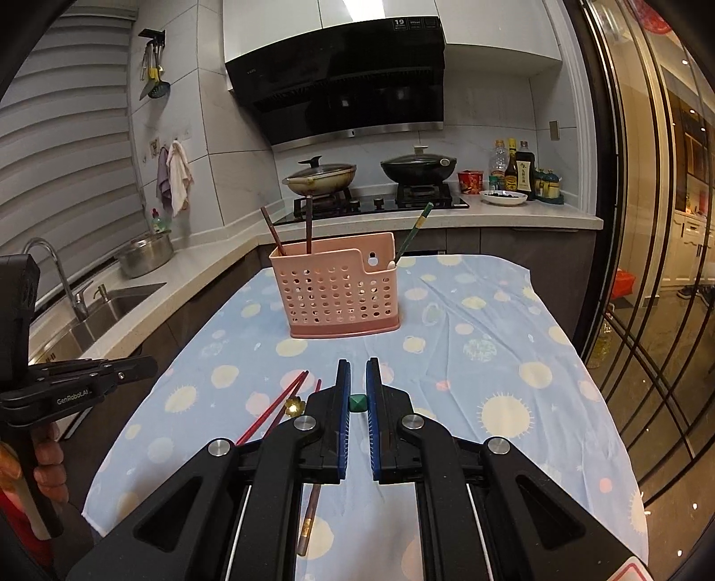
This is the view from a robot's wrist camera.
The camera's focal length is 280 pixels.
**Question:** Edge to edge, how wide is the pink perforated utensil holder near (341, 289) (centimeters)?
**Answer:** Around 18.1 centimeters across.

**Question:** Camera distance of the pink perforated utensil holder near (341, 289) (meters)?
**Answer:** The depth is 0.414 meters.

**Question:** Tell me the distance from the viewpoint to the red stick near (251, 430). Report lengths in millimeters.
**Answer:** Somewhere near 297 millimeters.

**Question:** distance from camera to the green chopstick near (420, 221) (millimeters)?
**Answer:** Around 358 millimeters.

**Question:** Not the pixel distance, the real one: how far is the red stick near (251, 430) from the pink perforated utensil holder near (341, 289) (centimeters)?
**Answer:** Roughly 23.7 centimeters.

